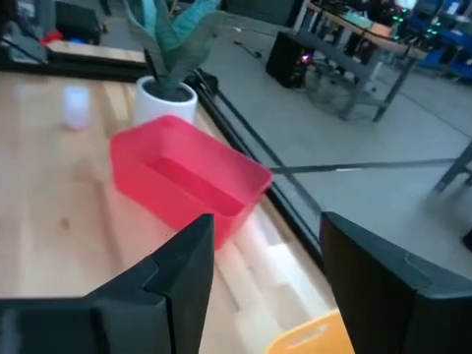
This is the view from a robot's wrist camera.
(1) Which of the yellow bin at 319,337 and the red bin at 181,173 has the smaller distance to the fingertips?
Solution: The yellow bin.
